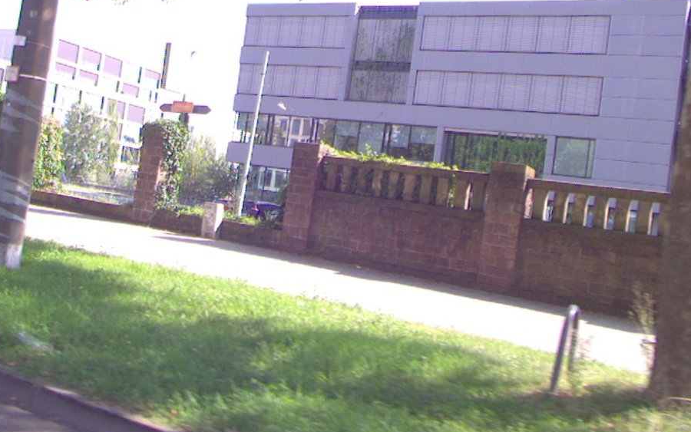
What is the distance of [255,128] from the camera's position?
116 ft

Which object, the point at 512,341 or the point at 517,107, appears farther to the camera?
the point at 517,107

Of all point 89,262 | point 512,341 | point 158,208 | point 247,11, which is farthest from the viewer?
point 247,11

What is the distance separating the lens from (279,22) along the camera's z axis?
58969mm

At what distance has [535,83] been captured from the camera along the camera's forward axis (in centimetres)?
4978

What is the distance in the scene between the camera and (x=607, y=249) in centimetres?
1464

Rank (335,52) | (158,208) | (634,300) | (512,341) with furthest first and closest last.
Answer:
1. (335,52)
2. (158,208)
3. (634,300)
4. (512,341)

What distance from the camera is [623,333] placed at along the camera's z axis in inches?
473

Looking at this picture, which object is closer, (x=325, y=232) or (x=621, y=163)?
(x=325, y=232)

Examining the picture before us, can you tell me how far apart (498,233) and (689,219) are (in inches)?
378

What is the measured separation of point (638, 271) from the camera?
47.1ft

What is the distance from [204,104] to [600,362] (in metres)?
14.2

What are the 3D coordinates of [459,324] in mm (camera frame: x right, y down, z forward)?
(1485, 1371, 10183)

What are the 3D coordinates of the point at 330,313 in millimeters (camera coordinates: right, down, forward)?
(-193, 1131, 9282)

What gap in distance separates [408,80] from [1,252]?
154 ft

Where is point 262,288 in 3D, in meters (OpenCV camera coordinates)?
(-1.11, 0.93, 10.15)

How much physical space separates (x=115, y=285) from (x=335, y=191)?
912cm

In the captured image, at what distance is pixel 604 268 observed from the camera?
1463 centimetres

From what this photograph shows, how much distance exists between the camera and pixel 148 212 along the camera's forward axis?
64.1 ft

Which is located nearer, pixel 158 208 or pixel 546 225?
pixel 546 225

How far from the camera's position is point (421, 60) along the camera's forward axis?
5325 cm

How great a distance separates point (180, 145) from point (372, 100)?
36.2m

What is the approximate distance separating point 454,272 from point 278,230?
4.28m
